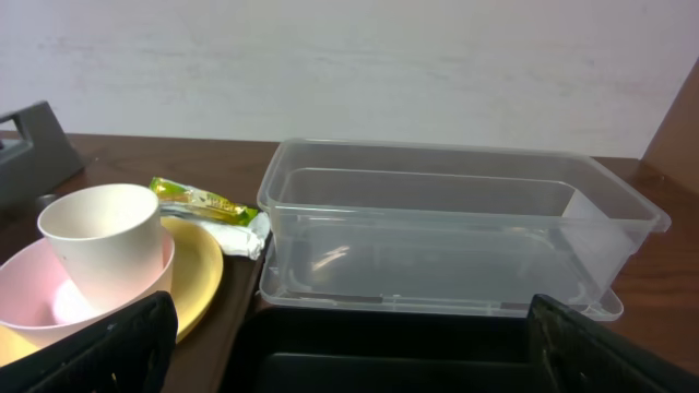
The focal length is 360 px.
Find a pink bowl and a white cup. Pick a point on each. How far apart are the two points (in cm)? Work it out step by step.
Pink bowl: at (47, 311), depth ≈ 27.4 cm
White cup: at (105, 218), depth ≈ 28.0 cm
Gap in the image plane ≈ 8.3 cm
Depth gap = 28.0 - 27.4 = 0.6 cm
Distance = sqrt(gap in the image plane^2 + depth gap^2) = sqrt(8.3^2 + 0.6^2) = 8.3 cm
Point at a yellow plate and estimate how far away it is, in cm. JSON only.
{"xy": [198, 273], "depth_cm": 31.2}
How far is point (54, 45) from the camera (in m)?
0.539
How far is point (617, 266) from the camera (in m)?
0.292
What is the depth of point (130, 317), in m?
0.081
